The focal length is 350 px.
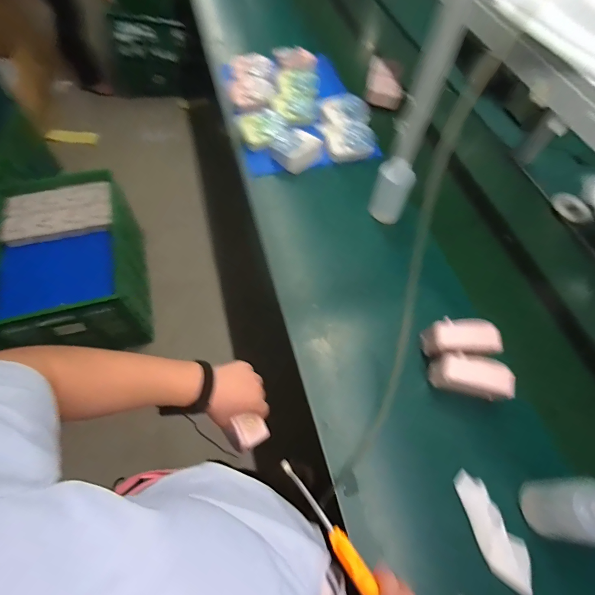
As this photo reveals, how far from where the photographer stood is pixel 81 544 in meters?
0.198

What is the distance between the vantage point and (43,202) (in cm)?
132.5

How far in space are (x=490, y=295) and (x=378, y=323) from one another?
318 millimetres

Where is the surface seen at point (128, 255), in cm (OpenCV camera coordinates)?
(-64.7, -16.3, 133.0)

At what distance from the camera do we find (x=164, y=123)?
6.703 ft

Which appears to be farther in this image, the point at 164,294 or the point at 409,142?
the point at 164,294

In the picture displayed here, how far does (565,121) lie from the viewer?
1.735 feet

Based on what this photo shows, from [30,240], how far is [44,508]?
1.441 metres

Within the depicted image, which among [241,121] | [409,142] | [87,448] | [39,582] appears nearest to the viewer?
[39,582]

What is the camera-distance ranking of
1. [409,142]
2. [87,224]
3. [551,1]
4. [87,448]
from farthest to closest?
1. [87,224]
2. [87,448]
3. [409,142]
4. [551,1]

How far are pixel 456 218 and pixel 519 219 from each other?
25.4 cm

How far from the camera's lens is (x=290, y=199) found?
1079 millimetres

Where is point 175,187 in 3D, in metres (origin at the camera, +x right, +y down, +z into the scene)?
(-0.600, -0.543, 1.710)

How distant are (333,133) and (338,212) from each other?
22.8cm

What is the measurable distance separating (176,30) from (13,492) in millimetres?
2417

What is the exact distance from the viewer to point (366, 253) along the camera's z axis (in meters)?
1.079

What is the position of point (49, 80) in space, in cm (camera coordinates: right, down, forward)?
(-145.6, -127.1, 203.4)

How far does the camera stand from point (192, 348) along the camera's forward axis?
4.402 feet

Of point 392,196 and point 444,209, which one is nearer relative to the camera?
point 392,196

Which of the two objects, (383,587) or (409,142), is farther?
(409,142)

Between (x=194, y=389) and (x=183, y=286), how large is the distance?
132.6 cm

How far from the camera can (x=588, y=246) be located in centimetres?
93.3

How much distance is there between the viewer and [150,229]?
5.556 ft
